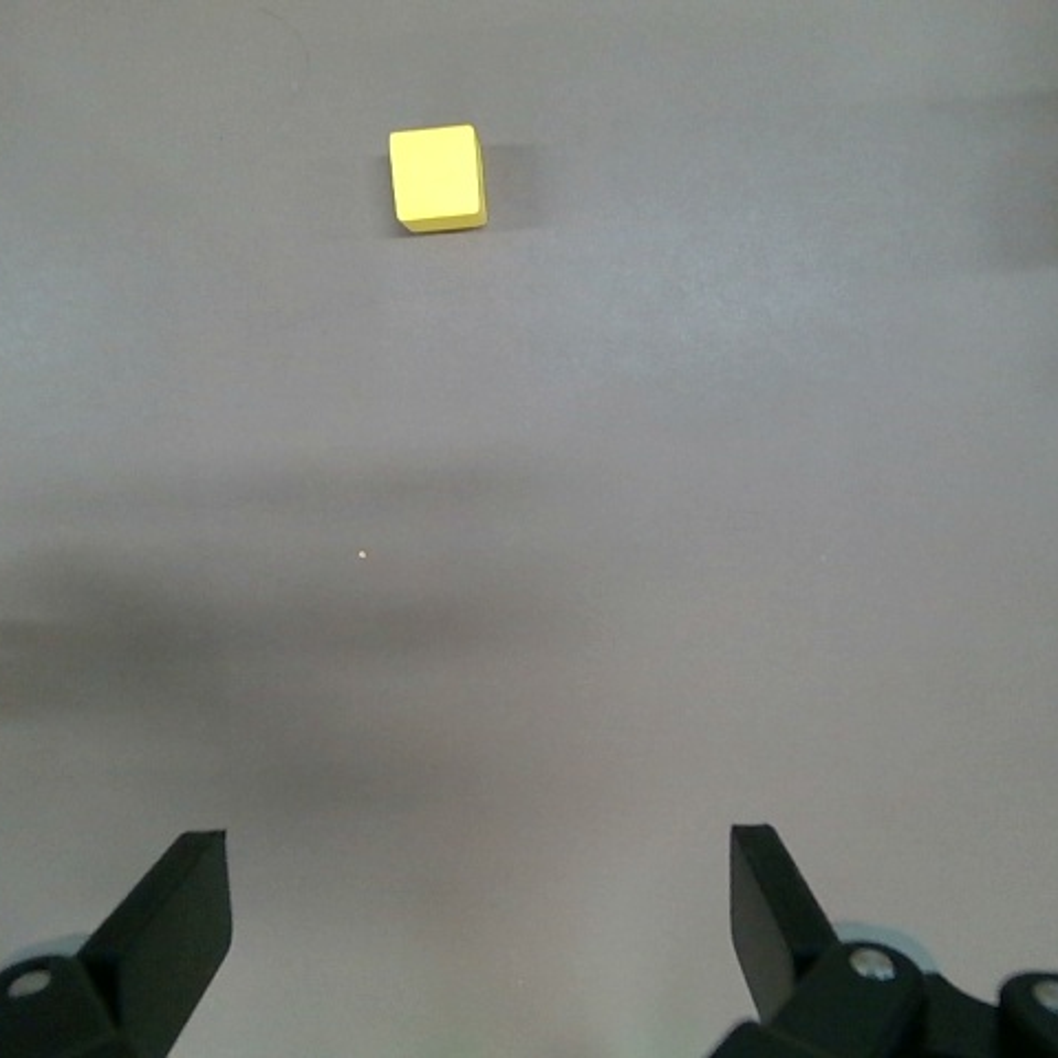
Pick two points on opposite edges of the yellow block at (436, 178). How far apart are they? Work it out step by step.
Physical size ≈ 5.1 cm
Endpoints: (393, 183), (480, 175)
Size in pixels = √((480 - 393)² + (183 - 175)²) = 87 px
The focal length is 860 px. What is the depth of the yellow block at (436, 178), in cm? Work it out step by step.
Depth = focal length × physical size / size in pixels = 860 × 5.1 / 87 = 50.4 cm
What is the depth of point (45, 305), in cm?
56.4
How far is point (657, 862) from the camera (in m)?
0.619
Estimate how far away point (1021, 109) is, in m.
0.518
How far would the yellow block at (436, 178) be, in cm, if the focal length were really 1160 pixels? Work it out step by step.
Depth = focal length × physical size / size in pixels = 1160 × 5.1 / 87 = 68.0 cm
